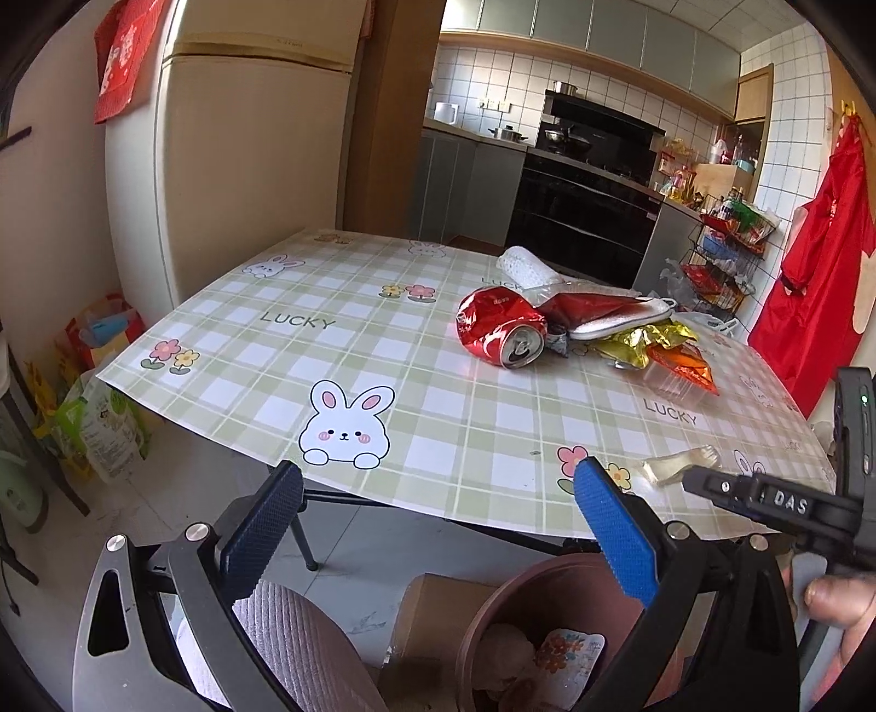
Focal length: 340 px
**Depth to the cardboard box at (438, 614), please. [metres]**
approx. 0.425 metres

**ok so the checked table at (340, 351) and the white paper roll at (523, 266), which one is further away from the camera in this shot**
the white paper roll

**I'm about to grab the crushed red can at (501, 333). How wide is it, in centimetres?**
approx. 11.0 centimetres

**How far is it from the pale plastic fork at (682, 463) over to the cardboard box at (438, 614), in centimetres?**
approx. 41.6 centimetres

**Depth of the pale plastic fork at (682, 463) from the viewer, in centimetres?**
approx. 25.4 centimetres

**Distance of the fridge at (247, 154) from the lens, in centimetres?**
approx. 45.0 centimetres

